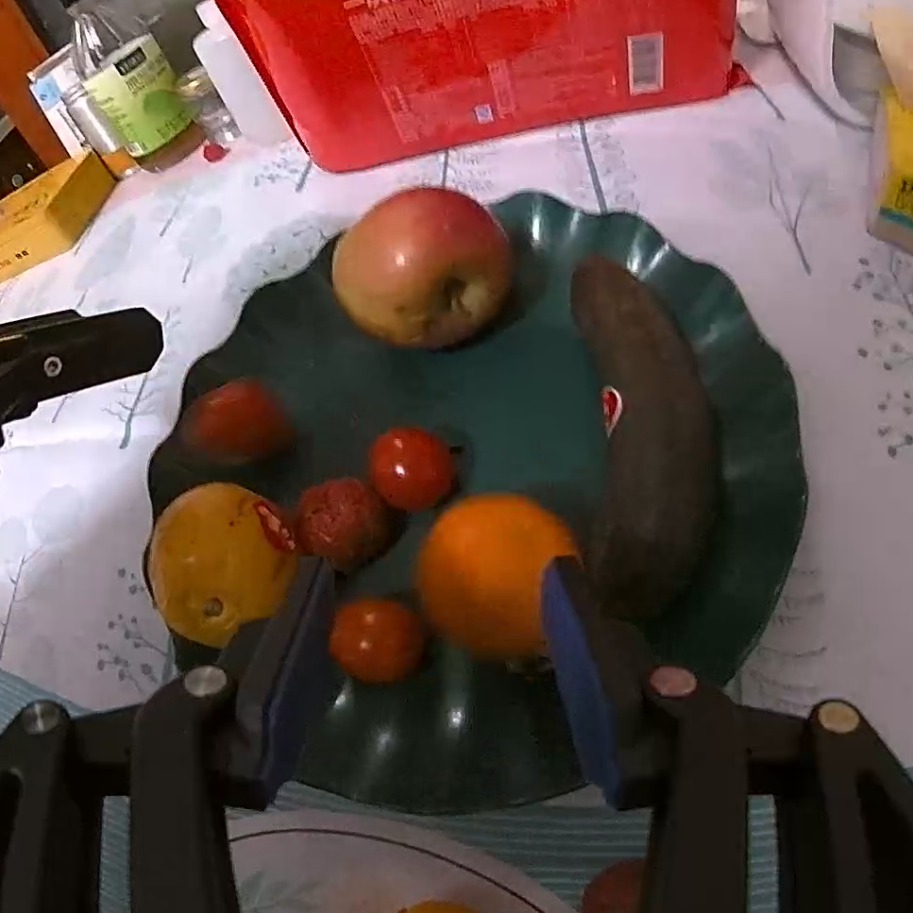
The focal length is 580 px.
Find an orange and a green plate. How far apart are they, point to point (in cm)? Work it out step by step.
Orange: at (489, 548), depth ~ 15.3 cm
Green plate: at (463, 735), depth ~ 15.4 cm
Gap across the image ~ 6.0 cm
Depth gap = 15.4 - 15.3 = 0.1 cm
Distance = sqrt(gap across the image**2 + depth gap**2) = sqrt(6.0**2 + 0.1**2) = 6.0 cm
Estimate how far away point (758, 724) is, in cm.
6.9
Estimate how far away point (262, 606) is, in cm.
16.5
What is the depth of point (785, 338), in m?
0.203
